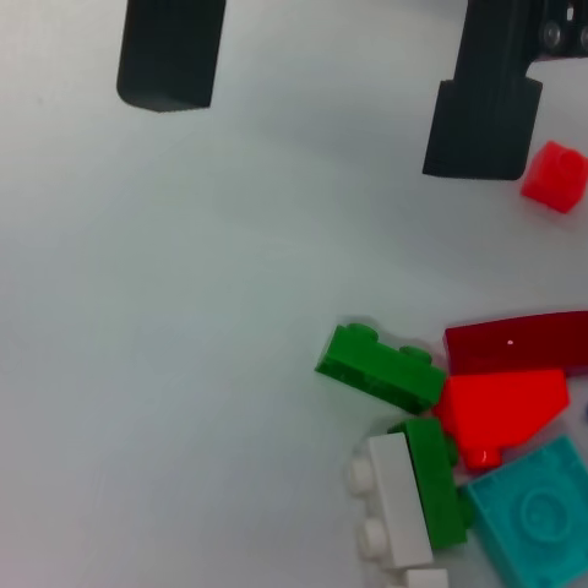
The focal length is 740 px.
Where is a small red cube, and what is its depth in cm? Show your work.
Position in the image: (555, 177)
Opposite edges: (545, 206), (570, 149)
Span in pixels = sqrt((570 - 545)**2 + (206 - 149)**2) = 62 px
Real span ~ 1.8 cm
Distance = focal length * real span / span in pixels = 740 * 1.8 / 62 = 21.5 cm
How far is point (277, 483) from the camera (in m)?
0.194
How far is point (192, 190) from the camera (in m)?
0.223
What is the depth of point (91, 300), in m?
0.207
